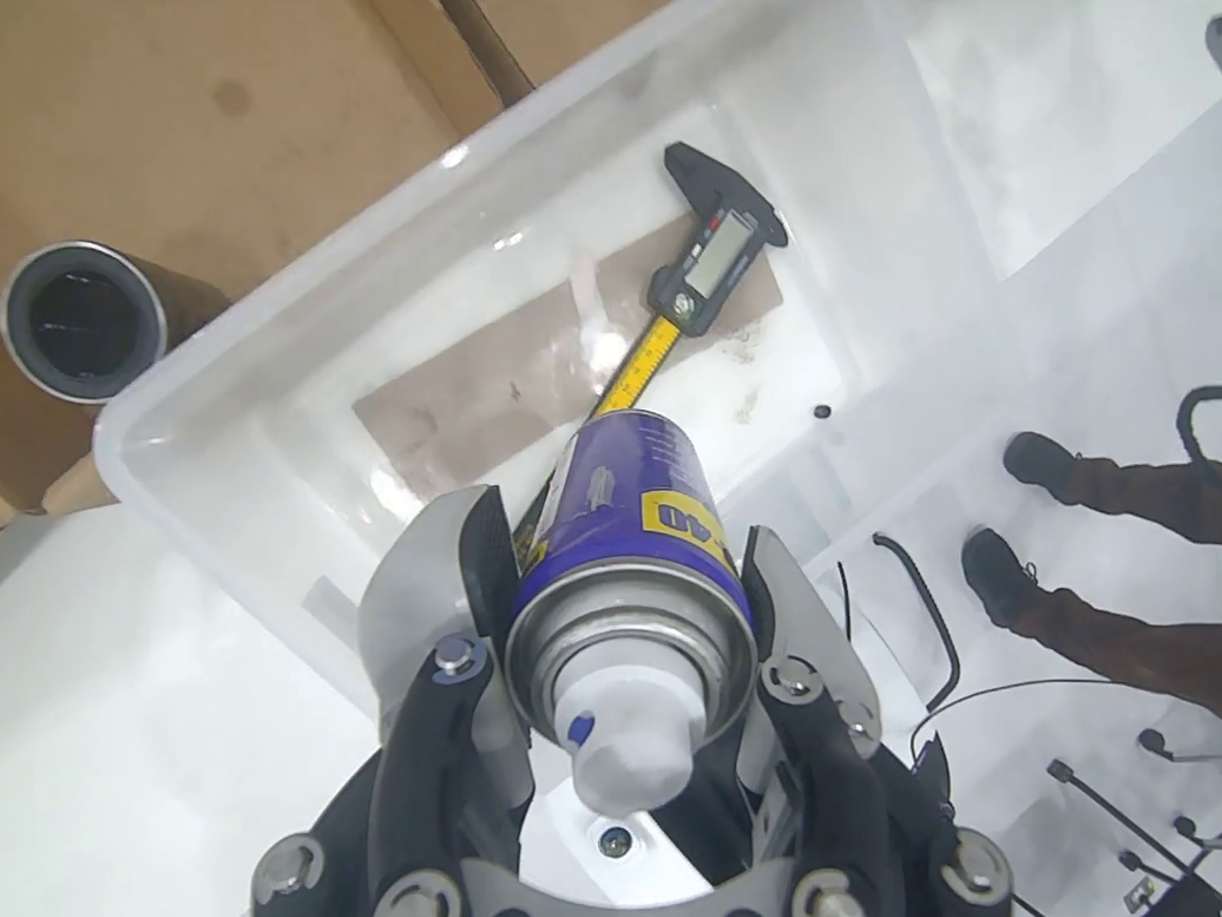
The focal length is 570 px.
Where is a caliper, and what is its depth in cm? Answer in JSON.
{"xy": [709, 241], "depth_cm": 26.3}
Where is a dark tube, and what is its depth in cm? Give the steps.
Position in the image: (84, 322)
Edges: (18, 366), (150, 263)
Size in pixels = sqrt((150 - 18)^2 + (366 - 263)^2) = 167 px
Actual size ≈ 5.3 cm
Depth = focal length * actual size / size in pixels = 570 * 5.3 / 167 = 18.1 cm
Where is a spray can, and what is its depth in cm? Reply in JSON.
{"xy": [618, 502], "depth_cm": 11.3}
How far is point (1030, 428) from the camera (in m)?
1.212
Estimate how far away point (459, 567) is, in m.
0.104
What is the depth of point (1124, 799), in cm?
158.7
